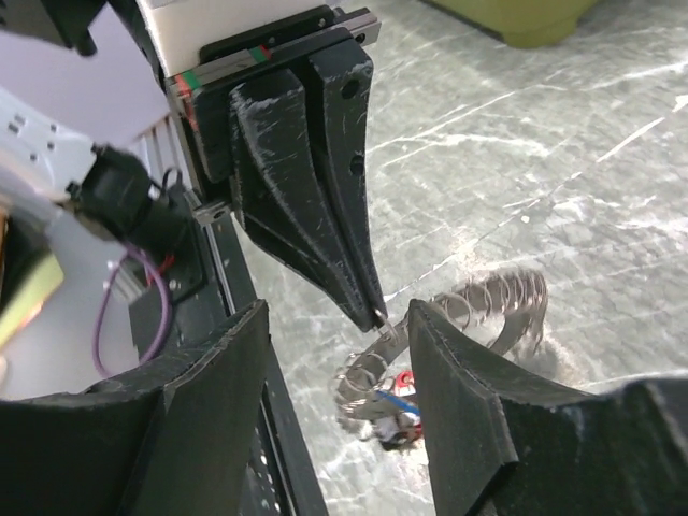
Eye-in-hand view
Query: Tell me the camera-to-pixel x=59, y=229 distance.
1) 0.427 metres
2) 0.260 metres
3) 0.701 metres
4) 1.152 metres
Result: 3
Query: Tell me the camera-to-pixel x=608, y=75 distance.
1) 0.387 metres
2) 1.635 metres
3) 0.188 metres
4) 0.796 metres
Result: 1
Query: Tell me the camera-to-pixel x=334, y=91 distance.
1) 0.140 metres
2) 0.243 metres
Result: 1
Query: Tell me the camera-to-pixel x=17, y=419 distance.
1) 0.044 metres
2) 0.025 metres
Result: 1
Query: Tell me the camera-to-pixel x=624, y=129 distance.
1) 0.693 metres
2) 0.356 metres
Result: 2
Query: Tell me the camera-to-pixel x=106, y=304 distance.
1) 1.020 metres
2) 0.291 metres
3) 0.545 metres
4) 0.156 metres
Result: 3
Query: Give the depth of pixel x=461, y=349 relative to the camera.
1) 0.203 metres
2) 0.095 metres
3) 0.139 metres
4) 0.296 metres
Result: 2
